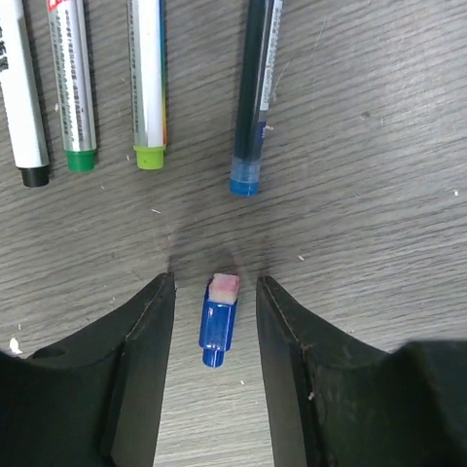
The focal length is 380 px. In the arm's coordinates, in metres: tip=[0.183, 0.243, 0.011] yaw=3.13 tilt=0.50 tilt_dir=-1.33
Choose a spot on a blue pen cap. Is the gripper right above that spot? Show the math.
Blue pen cap: pixel (218, 315)
Going straight down, the gripper lands at: (214, 283)
Offset right in the image: about 0.002 m
Offset up in the image: about -0.009 m
Image right, in the arm's axes = (cos(yaw), sin(yaw)) = (cos(3.13), sin(3.13)) = (-1.000, 0.012)
Image up, in the arm's axes = (-sin(yaw), cos(yaw)) = (-0.012, -1.000)
Move = offset right * image right + offset up * image up = 0.002 * (-1.000, 0.012) + (-0.009) * (-0.012, -1.000) = (-0.002, 0.009) m
Goal = tip + move = (0.183, 0.243) + (-0.002, 0.009) = (0.181, 0.252) m
Length of the move = sqrt((-0.002)^2 + 0.009^2) = 0.009 m
Lined up (within 0.02 m)? 0.009 < 0.02, so yes
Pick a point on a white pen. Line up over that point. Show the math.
White pen: pixel (6, 38)
Going straight down, the gripper lands at: (214, 283)
Offset right in the image: about -0.062 m
Offset up in the image: about 0.085 m
Image right, in the arm's axes = (cos(yaw), sin(yaw)) = (cos(3.13), sin(3.13)) = (-1.000, 0.012)
Image up, in the arm's axes = (-sin(yaw), cos(yaw)) = (-0.012, -1.000)
Move = offset right * image right + offset up * image up = -0.062 * (-1.000, 0.012) + 0.085 * (-0.012, -1.000) = (0.061, -0.086) m
Goal = tip + move = (0.183, 0.243) + (0.061, -0.086) = (0.244, 0.157) m
Length of the move = sqrt(0.061^2 + (-0.086)^2) = 0.105 m
Lined up already (within 0.02 m)? 0.105 >= 0.02, so no
